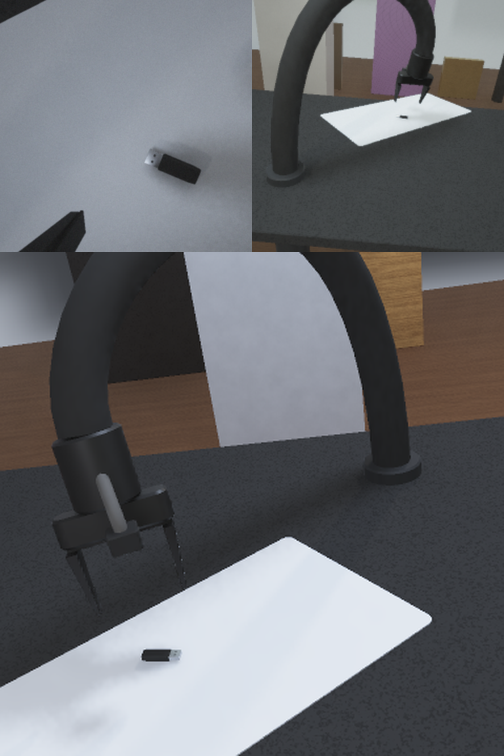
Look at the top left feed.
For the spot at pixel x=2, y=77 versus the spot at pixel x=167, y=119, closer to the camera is the spot at pixel x=167, y=119.
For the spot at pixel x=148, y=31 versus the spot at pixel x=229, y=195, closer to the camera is the spot at pixel x=229, y=195.
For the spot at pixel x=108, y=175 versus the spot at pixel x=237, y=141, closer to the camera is the spot at pixel x=237, y=141.
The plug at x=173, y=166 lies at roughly 14.1 centimetres from the camera.
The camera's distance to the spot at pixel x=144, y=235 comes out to 15.1 centimetres.
